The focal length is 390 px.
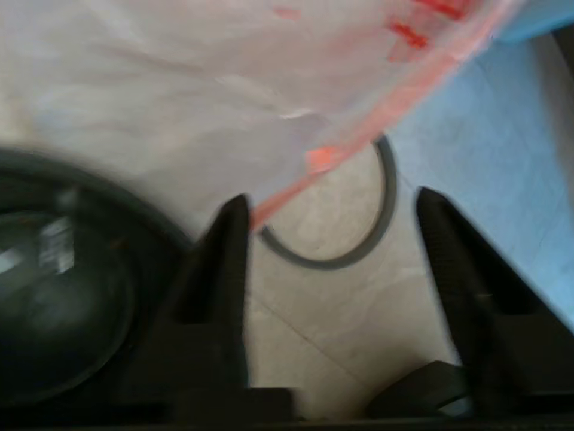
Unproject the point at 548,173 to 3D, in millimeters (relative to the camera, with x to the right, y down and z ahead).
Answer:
(620, -100, 882)

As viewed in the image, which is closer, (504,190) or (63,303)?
(63,303)

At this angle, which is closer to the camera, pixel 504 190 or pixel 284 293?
pixel 284 293

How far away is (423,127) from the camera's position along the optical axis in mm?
688

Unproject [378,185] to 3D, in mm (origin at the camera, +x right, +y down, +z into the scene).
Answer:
(151, -49, 638)

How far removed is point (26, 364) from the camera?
0.401 metres

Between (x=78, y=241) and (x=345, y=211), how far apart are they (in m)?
0.372

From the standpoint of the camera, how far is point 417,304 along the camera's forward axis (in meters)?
0.686

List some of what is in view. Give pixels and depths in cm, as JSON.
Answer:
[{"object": "bag", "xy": [188, 78], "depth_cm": 48.3}]

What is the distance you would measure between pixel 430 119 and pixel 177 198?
478mm

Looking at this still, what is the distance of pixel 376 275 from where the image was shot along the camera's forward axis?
0.641 m

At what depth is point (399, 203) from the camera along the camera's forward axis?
0.663m

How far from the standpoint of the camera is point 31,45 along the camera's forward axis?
0.401 m

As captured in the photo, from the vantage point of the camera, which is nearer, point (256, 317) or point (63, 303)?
point (63, 303)

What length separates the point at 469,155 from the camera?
751 mm

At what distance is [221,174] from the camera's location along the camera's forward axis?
50.5 centimetres

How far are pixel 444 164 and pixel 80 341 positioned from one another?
64.5 centimetres

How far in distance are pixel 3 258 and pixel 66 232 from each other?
0.200 feet
